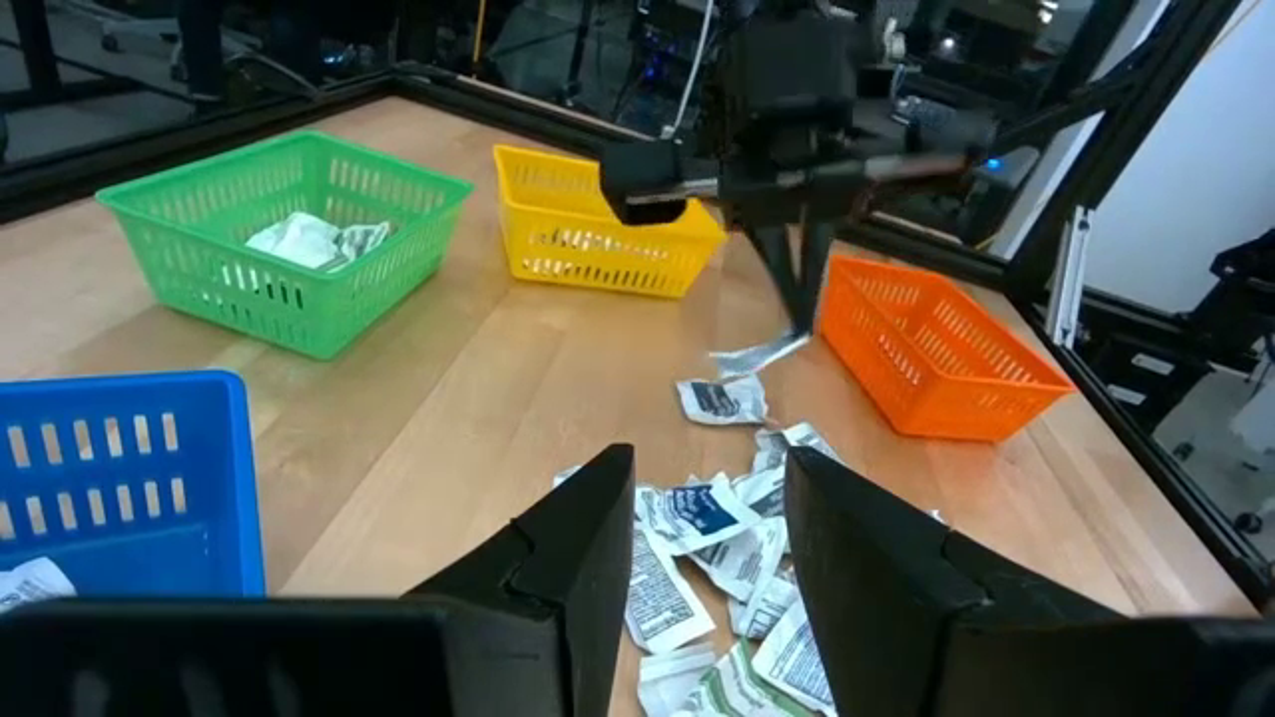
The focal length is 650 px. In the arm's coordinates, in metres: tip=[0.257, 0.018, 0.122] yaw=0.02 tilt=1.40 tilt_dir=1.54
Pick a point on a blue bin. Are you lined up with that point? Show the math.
Blue bin: at (126, 447)
Going straight down, the gripper lands: below the image
Error right in the image ~ -0.152 m
Error up in the image ~ 0.075 m
Image right, in the arm's axes = (cos(yaw), sin(yaw)) = (cos(0.02), sin(0.02)) = (1.000, 0.020)
Image up, in the arm's axes = (-sin(yaw), cos(yaw)) = (-0.020, 1.000)
Move = error right * image right + error up * image up = -0.152 * (1.000, 0.020) + 0.075 * (-0.020, 1.000) = (-0.153, 0.072) m
New position = tip + move = (0.257, 0.018) + (-0.153, 0.072) = (0.104, 0.090) m
Length of the move = sqrt((-0.153)**2 + 0.072**2) = 0.169 m
Lined up (within 0.02 m)? 0.169 >= 0.02, so no
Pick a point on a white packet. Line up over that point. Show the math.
White packet: at (720, 405)
Going straight down, the gripper lands: below the image
Error right in the image ~ 0.072 m
Error up in the image ~ 0.226 m
Image right, in the arm's axes = (cos(yaw), sin(yaw)) = (cos(0.02), sin(0.02)) = (1.000, 0.020)
Image up, in the arm's axes = (-sin(yaw), cos(yaw)) = (-0.020, 1.000)
Move = error right * image right + error up * image up = 0.072 * (1.000, 0.020) + 0.226 * (-0.020, 1.000) = (0.067, 0.227) m
New position = tip + move = (0.257, 0.018) + (0.067, 0.227) = (0.324, 0.245) m
Length of the move = sqrt(0.067**2 + 0.227**2) = 0.237 m
Lined up before moving (within 0.02 m)? 0.237 >= 0.02, so no
